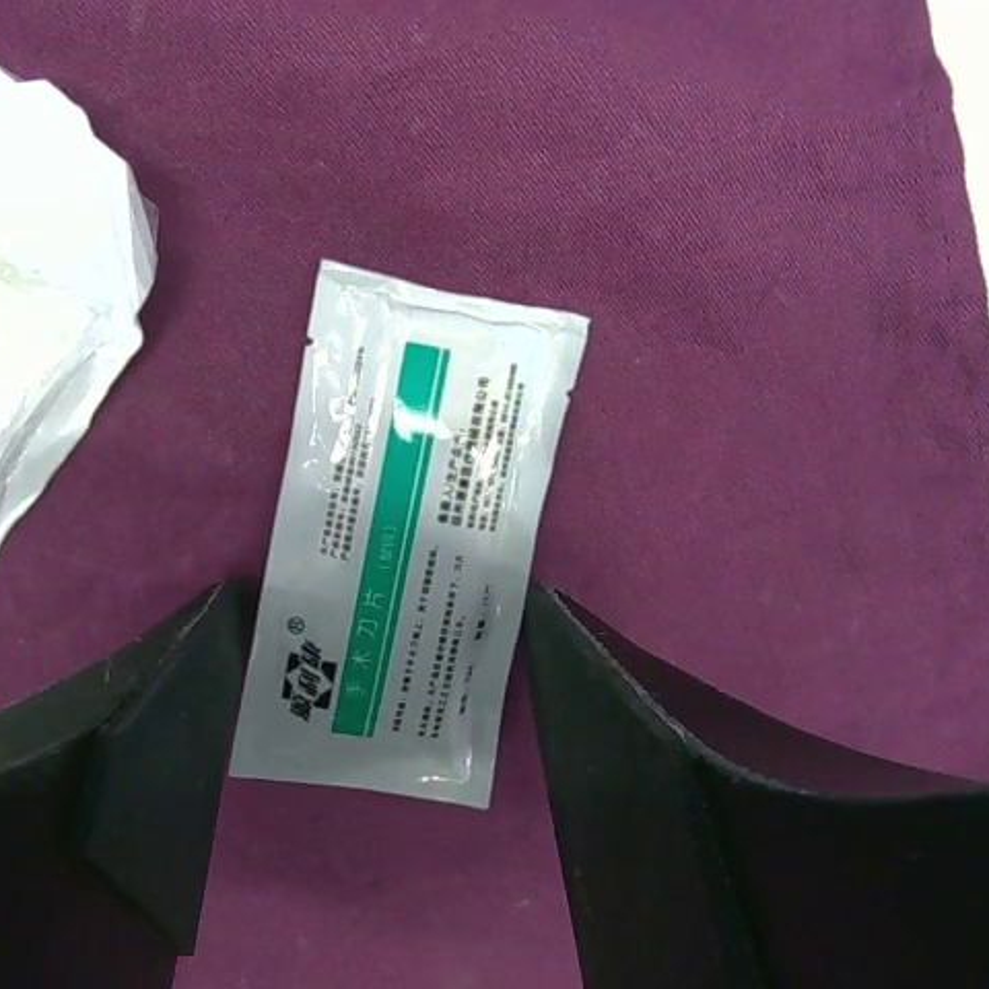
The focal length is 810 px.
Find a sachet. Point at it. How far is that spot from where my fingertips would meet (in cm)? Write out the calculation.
Where the fingertips would meet: pixel (381, 605), depth ≈ 14.9 cm
Sachet: pixel (425, 497), depth ≈ 14.4 cm
Ahead = object depth − fingertip depth = 14.4 − 14.9 = -0.5 cm
Right of the fingertips ≈ 0.8 cm
Down from the fingertips ≈ -2.0 cm
Straight-line distance = √(ahead² + right² + down²) = √((-0.5)² + 0.8² + (-2.0)²) = 2.2 cm
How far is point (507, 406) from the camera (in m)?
0.142
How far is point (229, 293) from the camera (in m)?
0.137
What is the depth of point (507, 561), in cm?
14.7
